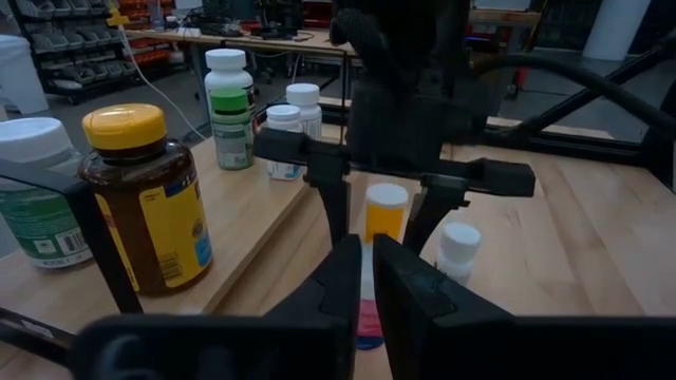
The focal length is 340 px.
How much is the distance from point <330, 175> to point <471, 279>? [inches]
8.7
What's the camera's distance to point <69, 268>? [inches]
11.3
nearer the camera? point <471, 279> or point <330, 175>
point <330, 175>
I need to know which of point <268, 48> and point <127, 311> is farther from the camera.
point <268, 48>
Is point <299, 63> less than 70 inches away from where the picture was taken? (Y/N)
N
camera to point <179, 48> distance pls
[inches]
149.7
